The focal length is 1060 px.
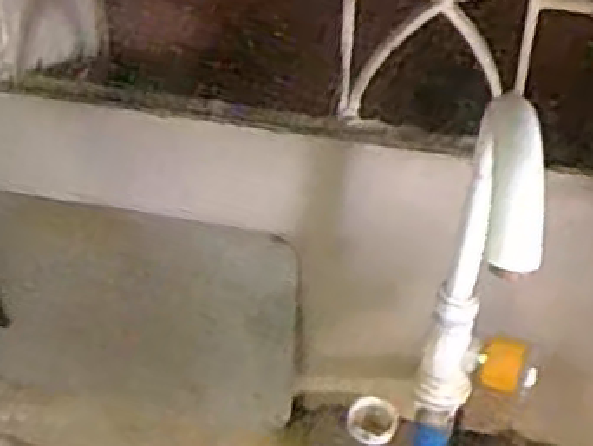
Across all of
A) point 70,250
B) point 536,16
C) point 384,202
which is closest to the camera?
point 536,16

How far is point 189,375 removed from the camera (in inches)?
35.44

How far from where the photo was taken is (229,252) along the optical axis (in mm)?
843

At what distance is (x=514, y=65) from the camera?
697 millimetres

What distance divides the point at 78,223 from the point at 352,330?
23.8 centimetres

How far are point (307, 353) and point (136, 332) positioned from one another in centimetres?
14.6

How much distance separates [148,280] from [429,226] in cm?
23.6

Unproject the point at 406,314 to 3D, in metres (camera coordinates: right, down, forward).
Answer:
(0.086, 0.072, 0.833)

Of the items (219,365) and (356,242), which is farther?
(219,365)

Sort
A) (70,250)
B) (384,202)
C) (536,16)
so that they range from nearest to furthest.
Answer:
(536,16)
(384,202)
(70,250)

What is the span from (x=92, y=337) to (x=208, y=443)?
0.461 feet

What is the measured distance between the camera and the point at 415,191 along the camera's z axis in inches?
30.13

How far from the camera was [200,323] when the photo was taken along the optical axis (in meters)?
0.877

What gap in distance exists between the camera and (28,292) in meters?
0.875

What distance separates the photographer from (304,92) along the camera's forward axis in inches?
29.39

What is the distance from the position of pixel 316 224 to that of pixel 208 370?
0.179 m

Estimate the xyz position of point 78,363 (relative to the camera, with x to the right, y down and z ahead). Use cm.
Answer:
(-18.6, 12.0, 89.1)

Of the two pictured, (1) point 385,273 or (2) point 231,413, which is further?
(2) point 231,413

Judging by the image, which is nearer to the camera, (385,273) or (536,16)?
(536,16)

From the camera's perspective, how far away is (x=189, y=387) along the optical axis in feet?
2.964

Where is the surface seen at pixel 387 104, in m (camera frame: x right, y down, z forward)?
(0.062, -0.081, 0.733)

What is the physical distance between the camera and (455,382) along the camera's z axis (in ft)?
2.389

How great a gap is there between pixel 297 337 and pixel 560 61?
31.1 centimetres
